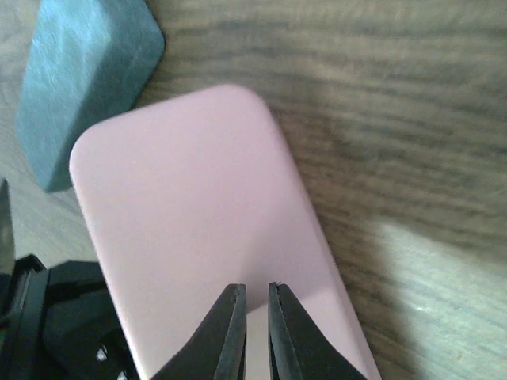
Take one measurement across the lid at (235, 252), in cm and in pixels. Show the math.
Real size ~ 7.3 cm
Edges: (112, 296), (318, 223)
Apparent size = sqrt((318 - 112)**2 + (296 - 223)**2) = 219 px
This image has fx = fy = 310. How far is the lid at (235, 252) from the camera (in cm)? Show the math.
Distance from the camera = focal length * real size / apparent size = 310 * 7.3 / 219 = 10.3 cm
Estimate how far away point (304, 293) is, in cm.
10.3
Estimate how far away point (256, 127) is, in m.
0.107
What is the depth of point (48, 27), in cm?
17.3
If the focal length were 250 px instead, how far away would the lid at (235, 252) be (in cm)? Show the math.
Distance from the camera = focal length * real size / apparent size = 250 * 7.3 / 219 = 8.3 cm
